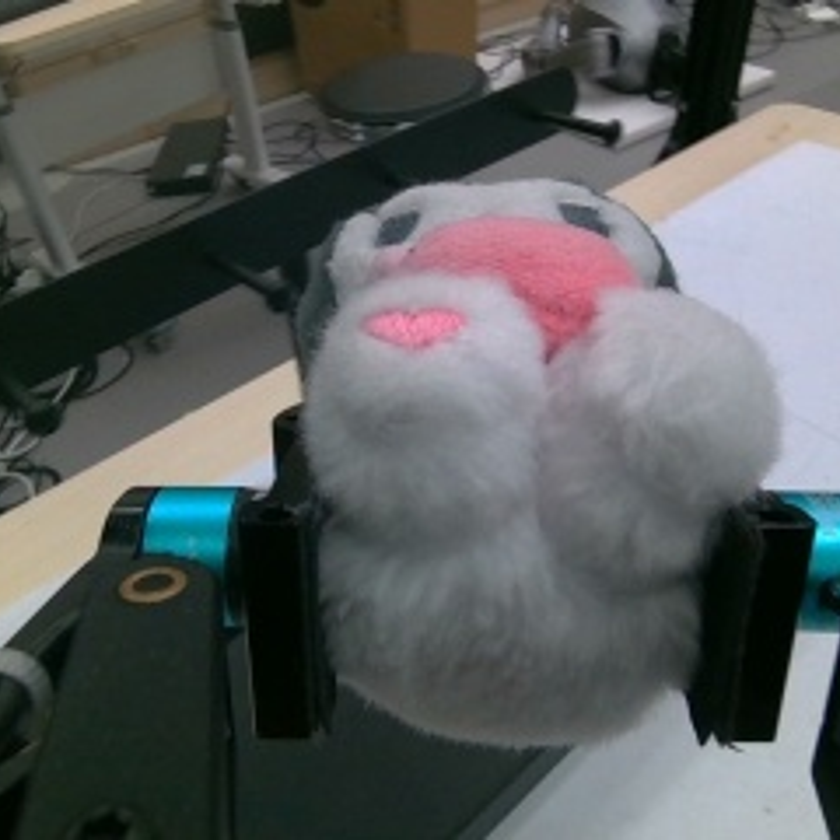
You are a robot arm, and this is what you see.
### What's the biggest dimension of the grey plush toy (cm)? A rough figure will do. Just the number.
7

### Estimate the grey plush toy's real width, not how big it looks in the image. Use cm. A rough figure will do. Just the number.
4

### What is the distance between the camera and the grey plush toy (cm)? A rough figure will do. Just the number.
7

